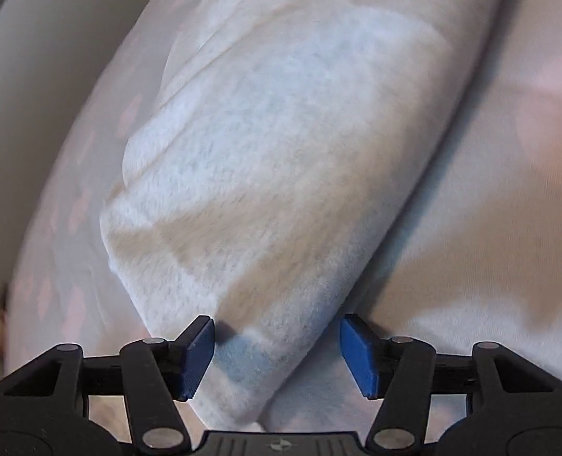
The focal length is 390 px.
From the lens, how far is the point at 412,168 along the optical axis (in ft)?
0.462

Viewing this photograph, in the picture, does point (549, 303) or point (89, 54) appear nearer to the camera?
point (549, 303)

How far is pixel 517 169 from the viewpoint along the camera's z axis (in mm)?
124

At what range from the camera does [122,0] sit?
4.412 feet

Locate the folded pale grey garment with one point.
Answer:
(303, 131)

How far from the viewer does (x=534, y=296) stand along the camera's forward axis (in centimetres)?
10.7

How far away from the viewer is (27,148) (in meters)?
1.397

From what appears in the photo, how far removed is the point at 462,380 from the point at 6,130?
177.7 centimetres

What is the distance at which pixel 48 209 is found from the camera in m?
0.744

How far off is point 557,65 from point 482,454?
147 millimetres

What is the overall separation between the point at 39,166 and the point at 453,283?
1.750 m

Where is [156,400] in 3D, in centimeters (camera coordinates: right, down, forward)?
(-2.5, 3.5, 7.2)

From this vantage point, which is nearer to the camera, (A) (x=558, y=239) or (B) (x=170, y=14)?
(A) (x=558, y=239)

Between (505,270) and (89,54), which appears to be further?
(89,54)

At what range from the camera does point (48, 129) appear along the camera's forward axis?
1.421m

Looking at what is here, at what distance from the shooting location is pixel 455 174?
14.2 centimetres

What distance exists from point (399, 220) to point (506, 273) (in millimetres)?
49

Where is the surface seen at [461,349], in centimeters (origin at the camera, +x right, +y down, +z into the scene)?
(6.0, 4.1, 11.7)
